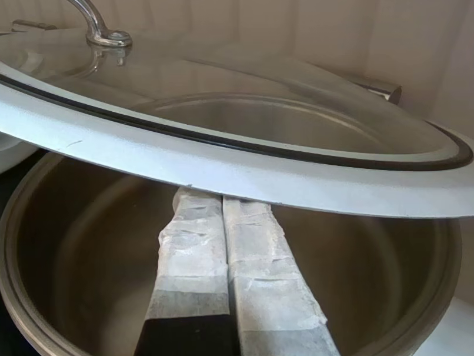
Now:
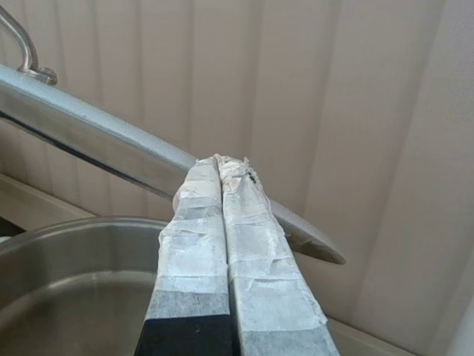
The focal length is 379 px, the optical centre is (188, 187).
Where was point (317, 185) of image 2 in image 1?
[472, 27]
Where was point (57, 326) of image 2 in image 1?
[163, 207]
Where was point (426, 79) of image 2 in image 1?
out of view
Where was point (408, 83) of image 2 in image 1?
out of view
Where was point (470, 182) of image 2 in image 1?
out of view
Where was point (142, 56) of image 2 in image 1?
out of view
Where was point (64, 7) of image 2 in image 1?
out of view
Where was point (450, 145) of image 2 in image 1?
out of view
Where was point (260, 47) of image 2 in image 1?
out of view
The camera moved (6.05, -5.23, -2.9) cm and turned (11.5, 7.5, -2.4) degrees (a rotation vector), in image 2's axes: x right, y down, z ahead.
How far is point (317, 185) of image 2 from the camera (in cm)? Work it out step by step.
Match in image 1: (472, 27)
Lens distortion: too large to triangulate
Depth by eye ≈ 37.2 cm
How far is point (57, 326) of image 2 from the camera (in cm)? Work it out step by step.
Match in image 1: (163, 207)
Lens distortion: small
With the camera's turn undone = (163, 207) rotated by (-11.5, -7.5, 2.4) degrees = (108, 284)
Disparity in x = 108 - 57 = 51 px
Pixels from centre = 108 - 188 = -80 px
Depth = (focal length · move right - pixels from centre · move ahead) / disparity = (379 · 6.05 - (-80) · (-2.9)) / 51 = (2292.95 - 232) / 51 = 2060.95 / 51 = 40.4 cm
